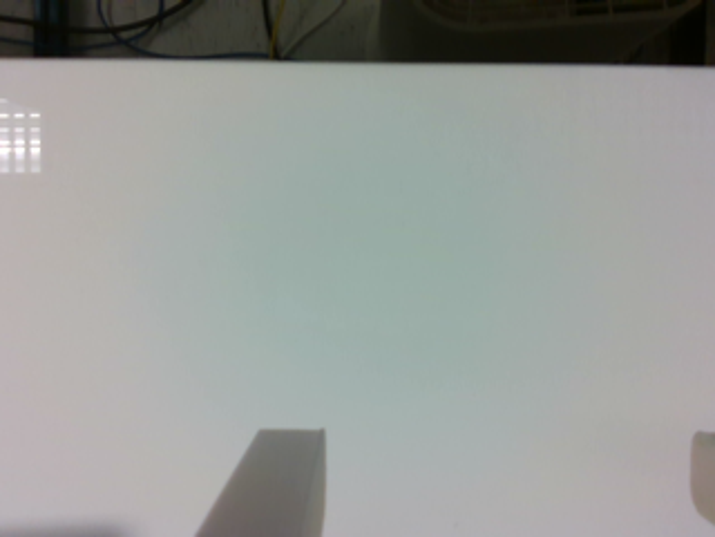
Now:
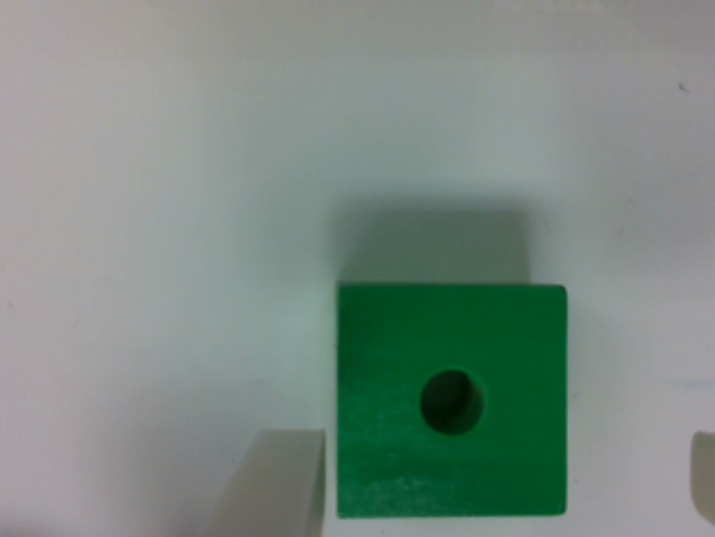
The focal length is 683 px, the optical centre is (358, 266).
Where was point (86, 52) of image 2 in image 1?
[521, 503]
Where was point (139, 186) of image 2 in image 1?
out of view
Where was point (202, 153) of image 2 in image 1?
out of view
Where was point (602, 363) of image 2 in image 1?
out of view
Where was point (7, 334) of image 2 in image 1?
out of view
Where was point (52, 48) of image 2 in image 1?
[500, 500]
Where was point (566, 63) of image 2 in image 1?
out of view
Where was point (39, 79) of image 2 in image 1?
[491, 520]
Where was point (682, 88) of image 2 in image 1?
out of view
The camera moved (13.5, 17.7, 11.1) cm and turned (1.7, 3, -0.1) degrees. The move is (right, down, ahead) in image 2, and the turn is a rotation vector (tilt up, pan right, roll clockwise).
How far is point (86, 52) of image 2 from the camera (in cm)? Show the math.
Same point in image 1: (521, 503)
Lens distortion: small
With the camera's turn undone = (521, 503) rotated by (-1.7, -3, 0.1) degrees = (485, 523)
Shift in y = 523 - 52 = 471 px
Pixels from centre = 523 - 266 = 257 px
Depth = (focal length * move down - pixels from centre * move ahead) / shift = (683 * 17.7 - 257 * 11.1) / 471 = (12089.1 - 2852.7) / 471 = 9236.4 / 471 = 19.6 cm
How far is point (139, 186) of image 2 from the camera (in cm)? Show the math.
Same point in image 1: out of view, so can't triangulate
Estimated depth ≈ 20.1 cm
